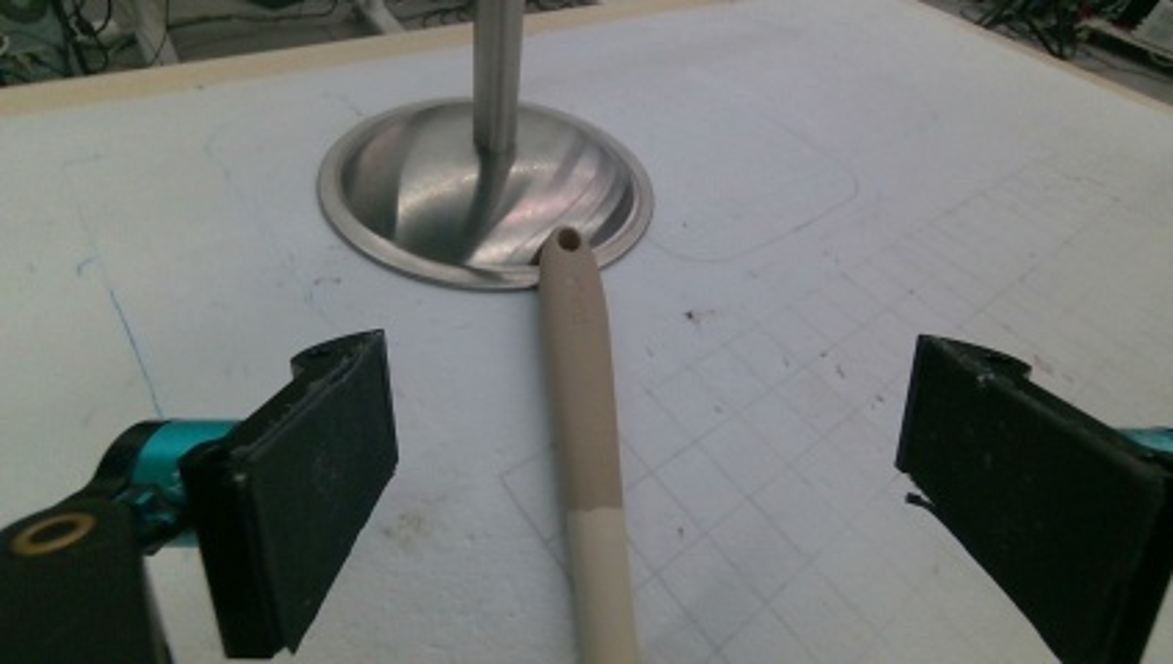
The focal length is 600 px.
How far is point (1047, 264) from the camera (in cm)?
29.4
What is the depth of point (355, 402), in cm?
8.3
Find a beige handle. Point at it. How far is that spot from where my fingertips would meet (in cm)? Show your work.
Where the fingertips would meet: pixel (637, 371), depth ≈ 11.4 cm
Beige handle: pixel (582, 416), depth ≈ 18.1 cm
Ahead = object depth − fingertip depth = 18.1 − 11.4 = 6.7 cm
Right of the fingertips ≈ -1.1 cm
Down from the fingertips ≈ 1.8 cm
Straight-line distance = √(ahead² + right² + down²) = √(6.7² + (-1.1)² + 1.8²) = 7.0 cm
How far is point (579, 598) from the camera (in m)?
0.153
